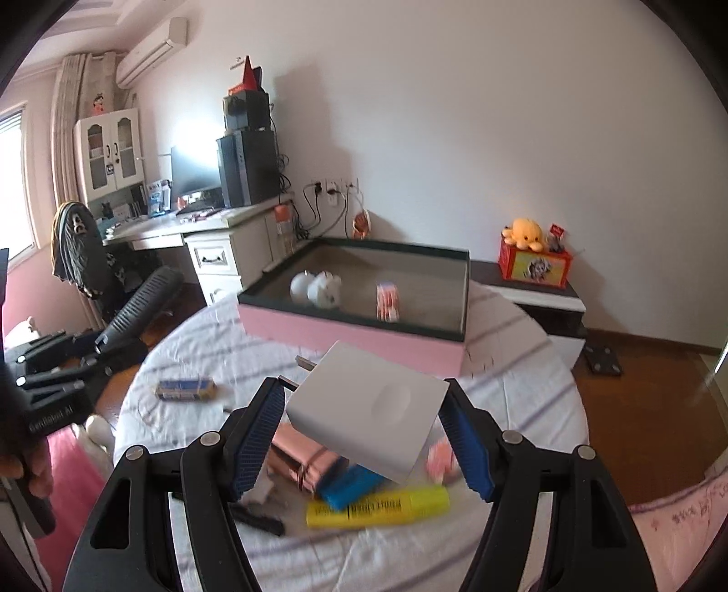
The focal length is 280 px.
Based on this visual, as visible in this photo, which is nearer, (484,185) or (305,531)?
(305,531)

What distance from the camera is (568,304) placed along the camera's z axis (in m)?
0.940

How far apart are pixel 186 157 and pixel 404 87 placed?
1.323 metres

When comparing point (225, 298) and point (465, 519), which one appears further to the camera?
point (225, 298)

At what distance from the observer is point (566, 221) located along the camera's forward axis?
106.7 centimetres

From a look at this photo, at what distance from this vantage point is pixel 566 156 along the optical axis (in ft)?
2.980

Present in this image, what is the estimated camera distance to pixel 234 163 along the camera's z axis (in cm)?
106.3

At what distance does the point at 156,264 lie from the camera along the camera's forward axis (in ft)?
5.188

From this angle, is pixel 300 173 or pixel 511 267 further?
pixel 300 173

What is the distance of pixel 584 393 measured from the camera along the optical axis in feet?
3.268

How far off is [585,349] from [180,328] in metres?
1.806

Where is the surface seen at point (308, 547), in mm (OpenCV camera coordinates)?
(-35, 165, 143)

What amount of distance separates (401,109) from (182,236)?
3.905 ft

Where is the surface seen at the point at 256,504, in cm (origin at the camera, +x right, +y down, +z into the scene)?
(-7.9, 15.0, 17.0)

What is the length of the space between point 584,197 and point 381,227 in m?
1.105

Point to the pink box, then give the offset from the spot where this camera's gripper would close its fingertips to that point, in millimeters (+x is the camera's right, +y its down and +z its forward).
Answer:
(346, 333), offset (-14, -14, 172)

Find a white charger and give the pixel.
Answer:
[369,410]

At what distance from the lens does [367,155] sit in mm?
1226

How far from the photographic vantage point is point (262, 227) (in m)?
1.217
